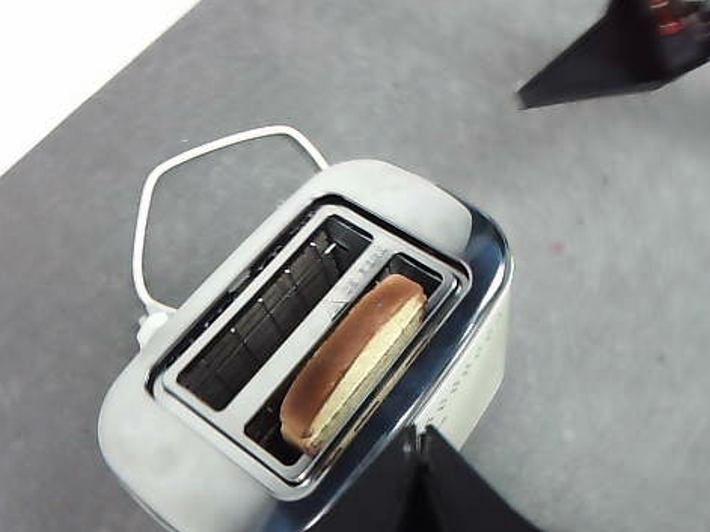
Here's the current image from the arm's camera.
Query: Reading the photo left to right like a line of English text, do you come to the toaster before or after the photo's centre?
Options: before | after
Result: before
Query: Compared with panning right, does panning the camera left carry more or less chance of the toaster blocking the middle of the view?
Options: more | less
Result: more
